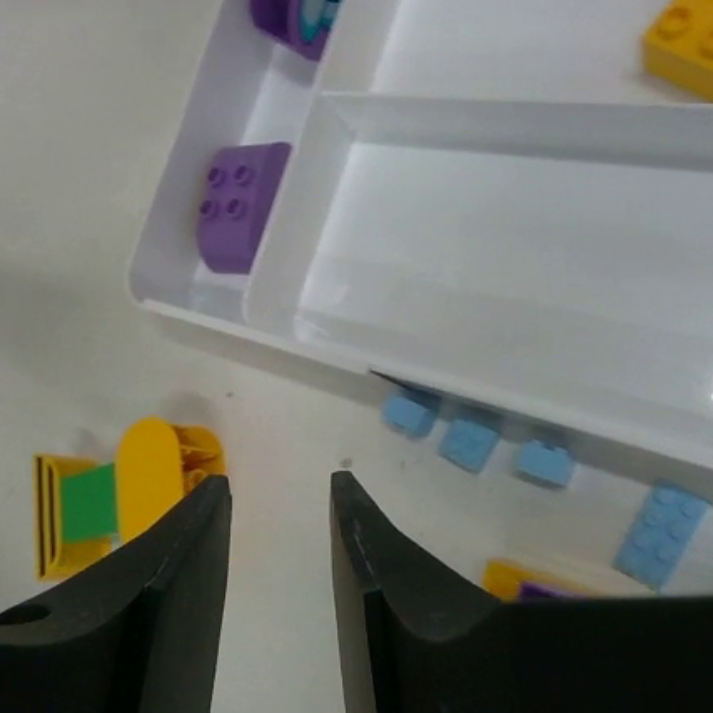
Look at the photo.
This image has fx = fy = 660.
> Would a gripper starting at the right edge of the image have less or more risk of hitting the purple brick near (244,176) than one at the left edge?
less
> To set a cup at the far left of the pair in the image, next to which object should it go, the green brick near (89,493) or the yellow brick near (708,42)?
the green brick
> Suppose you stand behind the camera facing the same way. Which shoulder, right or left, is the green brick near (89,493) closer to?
left
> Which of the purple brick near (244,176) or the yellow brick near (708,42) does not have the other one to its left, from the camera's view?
the purple brick
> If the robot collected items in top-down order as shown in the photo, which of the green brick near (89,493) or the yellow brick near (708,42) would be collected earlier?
the yellow brick
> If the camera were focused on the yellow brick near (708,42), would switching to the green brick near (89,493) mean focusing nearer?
no
